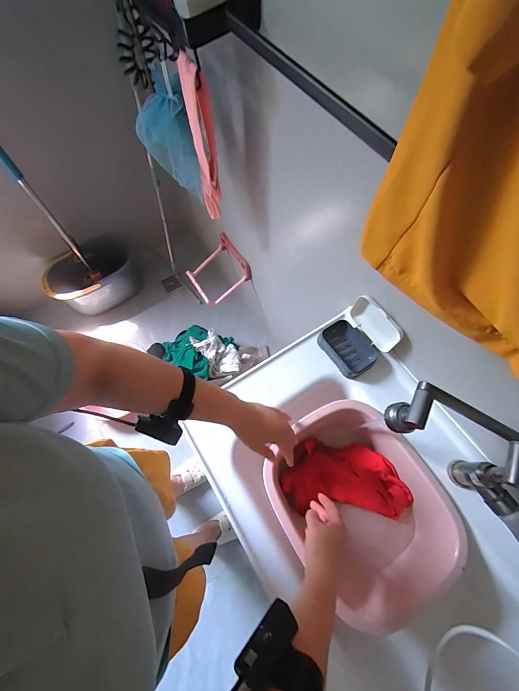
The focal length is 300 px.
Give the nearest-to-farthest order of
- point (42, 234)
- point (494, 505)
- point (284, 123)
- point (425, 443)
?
point (494, 505)
point (425, 443)
point (284, 123)
point (42, 234)

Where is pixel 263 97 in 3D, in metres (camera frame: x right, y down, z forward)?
(0.010, -0.531, 0.643)

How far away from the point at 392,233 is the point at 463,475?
0.480 m

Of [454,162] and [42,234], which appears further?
[42,234]

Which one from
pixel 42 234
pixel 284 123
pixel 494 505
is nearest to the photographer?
pixel 494 505

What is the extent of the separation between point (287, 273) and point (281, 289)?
0.086m

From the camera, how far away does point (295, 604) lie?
377 mm

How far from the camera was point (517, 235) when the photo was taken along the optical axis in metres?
0.243

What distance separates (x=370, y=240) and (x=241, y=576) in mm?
1285

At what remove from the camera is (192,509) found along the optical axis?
1.234m

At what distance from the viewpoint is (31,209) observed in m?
1.214

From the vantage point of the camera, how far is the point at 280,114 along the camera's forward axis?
0.707 meters

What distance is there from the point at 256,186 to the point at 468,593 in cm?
119.2

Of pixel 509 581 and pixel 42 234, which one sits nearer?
pixel 509 581

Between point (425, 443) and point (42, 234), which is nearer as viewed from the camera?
point (425, 443)

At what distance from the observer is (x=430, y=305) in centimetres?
35.5

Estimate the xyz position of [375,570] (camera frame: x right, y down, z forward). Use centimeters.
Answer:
(23.6, 46.0, 61.5)

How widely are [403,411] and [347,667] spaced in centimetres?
55.5

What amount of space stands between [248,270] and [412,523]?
3.199ft

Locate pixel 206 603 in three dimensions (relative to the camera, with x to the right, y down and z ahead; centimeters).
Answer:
(-19.7, 95.6, 111.4)

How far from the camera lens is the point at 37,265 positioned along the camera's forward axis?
4.711 feet

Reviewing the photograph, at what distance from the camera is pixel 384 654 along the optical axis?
587 mm

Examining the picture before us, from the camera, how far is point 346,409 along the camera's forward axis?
62.8 centimetres
